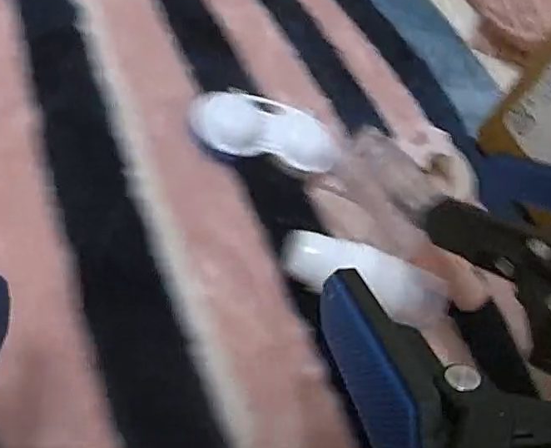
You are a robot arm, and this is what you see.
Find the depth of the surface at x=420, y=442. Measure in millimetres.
75mm.
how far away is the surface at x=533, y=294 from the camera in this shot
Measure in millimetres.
135mm.
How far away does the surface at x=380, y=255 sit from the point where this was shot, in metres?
0.192m.
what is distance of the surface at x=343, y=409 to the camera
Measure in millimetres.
170mm.
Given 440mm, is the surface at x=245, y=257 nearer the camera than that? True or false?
True.
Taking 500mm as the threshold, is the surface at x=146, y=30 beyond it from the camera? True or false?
False.
